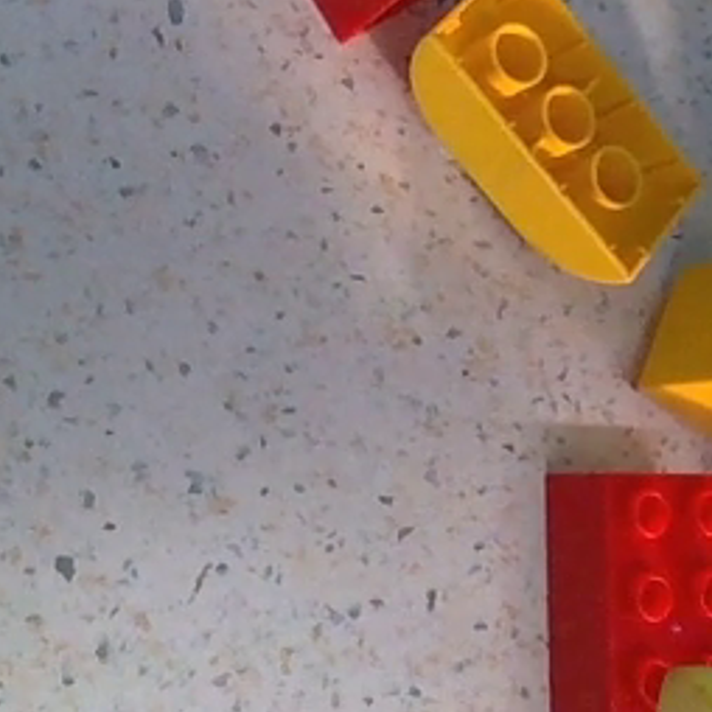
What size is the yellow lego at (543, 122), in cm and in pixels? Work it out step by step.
True span ~ 6.2 cm
Endpoints: (455, 12), (648, 255)
Span in pixels = sqrt((648 - 455)**2 + (255 - 12)**2) = 310 px
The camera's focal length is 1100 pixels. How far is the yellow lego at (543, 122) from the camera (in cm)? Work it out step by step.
Depth = focal length * true span / span in pixels = 1100 * 6.2 / 310 = 22.0 cm
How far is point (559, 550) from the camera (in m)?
0.225
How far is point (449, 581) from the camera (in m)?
0.218
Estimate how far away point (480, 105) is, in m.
0.209
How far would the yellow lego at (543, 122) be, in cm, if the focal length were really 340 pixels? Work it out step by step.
Depth = focal length * true span / span in pixels = 340 * 6.2 / 310 = 6.8 cm
